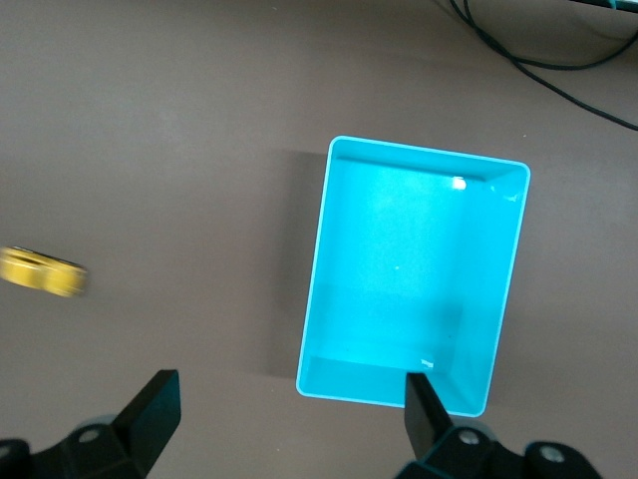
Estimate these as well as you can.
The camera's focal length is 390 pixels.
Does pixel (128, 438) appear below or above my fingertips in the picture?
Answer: Below
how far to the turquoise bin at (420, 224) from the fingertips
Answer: Approx. 43.3 cm
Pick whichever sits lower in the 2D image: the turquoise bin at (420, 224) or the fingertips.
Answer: The fingertips
